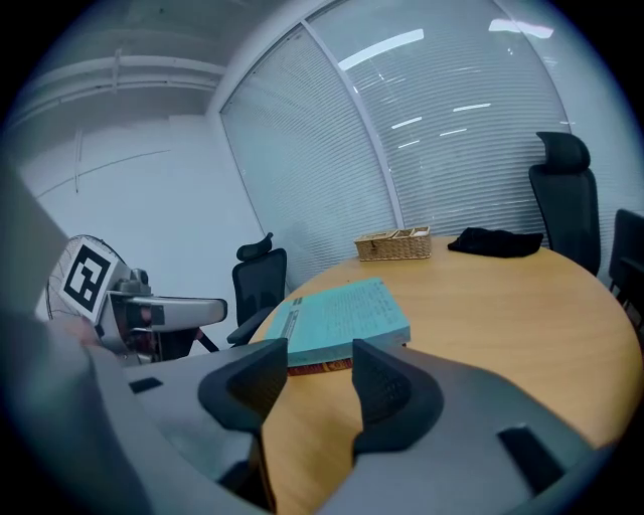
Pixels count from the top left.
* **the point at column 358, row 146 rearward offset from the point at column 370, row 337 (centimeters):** 44.8
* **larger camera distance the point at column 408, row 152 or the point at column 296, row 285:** point at column 296, row 285
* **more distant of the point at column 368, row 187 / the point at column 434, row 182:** point at column 368, row 187
